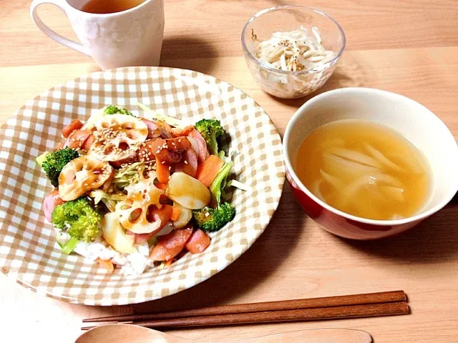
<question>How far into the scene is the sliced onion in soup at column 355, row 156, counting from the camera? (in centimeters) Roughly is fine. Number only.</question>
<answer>45</answer>
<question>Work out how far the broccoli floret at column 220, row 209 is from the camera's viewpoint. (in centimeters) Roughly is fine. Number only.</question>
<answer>46</answer>
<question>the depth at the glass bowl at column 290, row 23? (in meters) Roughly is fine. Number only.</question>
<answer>0.58</answer>
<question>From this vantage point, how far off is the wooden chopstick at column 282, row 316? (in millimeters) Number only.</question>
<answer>416</answer>
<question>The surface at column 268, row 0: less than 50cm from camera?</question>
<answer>No</answer>
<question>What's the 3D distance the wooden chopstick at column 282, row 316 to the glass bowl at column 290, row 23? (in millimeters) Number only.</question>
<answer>284</answer>
